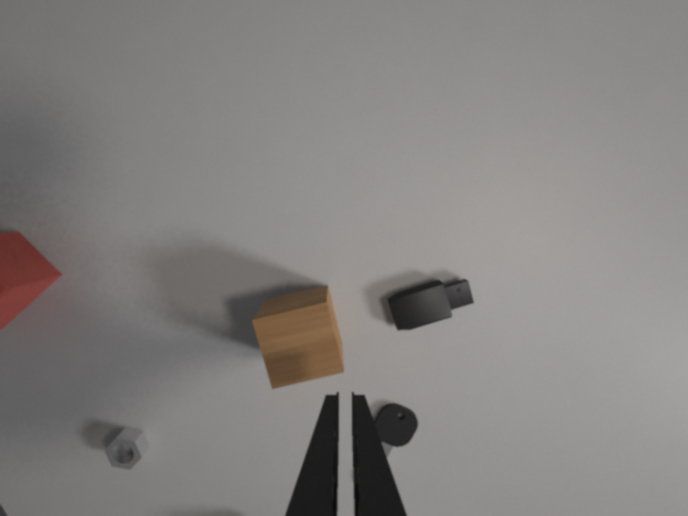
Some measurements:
Depth comparison of the nut at pixel (122, 454) and the spot at pixel (135, 49): the farther is the nut at pixel (122, 454).
The spot at pixel (143, 311) is at a depth of 7.0 in.
Measured from the camera, the block at pixel (299, 337) is 5.9 in away.
Straight-line distance, the USB stick at pixel (428, 303) to the key at pixel (396, 426): 2.7 in.
From where the picture was taken, the key at pixel (396, 426) is about 7.4 in away.
The USB stick at pixel (428, 303) lies at roughly 6.8 in from the camera.
